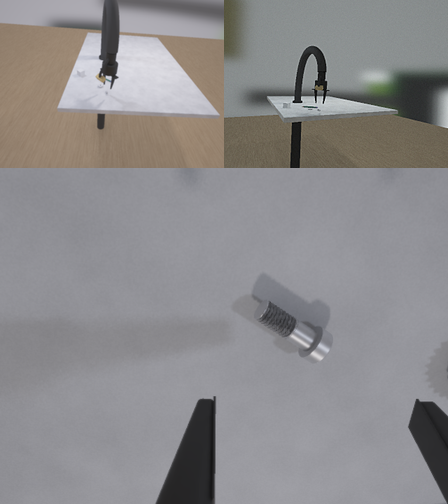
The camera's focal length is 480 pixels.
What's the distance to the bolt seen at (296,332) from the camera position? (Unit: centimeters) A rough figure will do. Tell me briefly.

Somewhere near 16 cm.

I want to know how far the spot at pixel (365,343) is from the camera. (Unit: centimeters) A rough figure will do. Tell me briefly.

Close to 18 cm.

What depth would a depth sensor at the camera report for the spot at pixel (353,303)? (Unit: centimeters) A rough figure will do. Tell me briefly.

Depth: 17 cm.

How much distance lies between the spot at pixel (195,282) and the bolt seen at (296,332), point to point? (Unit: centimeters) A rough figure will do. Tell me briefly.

approx 4 cm

